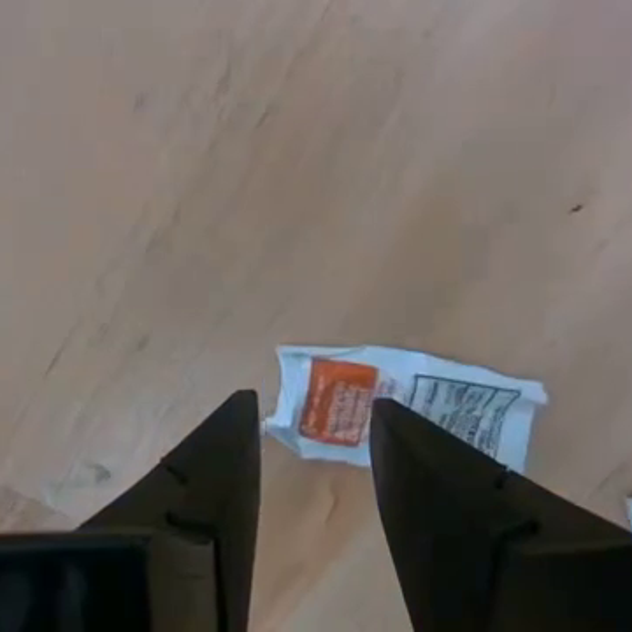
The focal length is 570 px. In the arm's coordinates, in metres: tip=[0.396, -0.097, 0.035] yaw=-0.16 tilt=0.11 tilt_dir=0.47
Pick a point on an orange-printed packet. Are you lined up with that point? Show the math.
Orange-printed packet: at (478, 402)
Spot straight below the gripper: (307, 381)
Gap right in the picture ≈ 0.040 m
Gap up in the picture ≈ -0.007 m
Picture right, in the arm's axes = (cos(yaw), sin(yaw)) = (cos(-0.16), sin(-0.16)) = (0.987, -0.159)
Picture up, in the arm's axes = (-sin(yaw), cos(yaw)) = (0.159, 0.987)
Move = gap right · picture right + gap up · picture up = 0.040 · (0.987, -0.159) + (-0.007) · (0.159, 0.987) = (0.038, -0.013) m
New position = tip + move = (0.396, -0.097) + (0.038, -0.013) = (0.434, -0.110) m
Length of the move = √(0.038² + (-0.013)²) = 0.040 m
Lined up (within 0.02 m)? 0.040 ≥ 0.02, so no
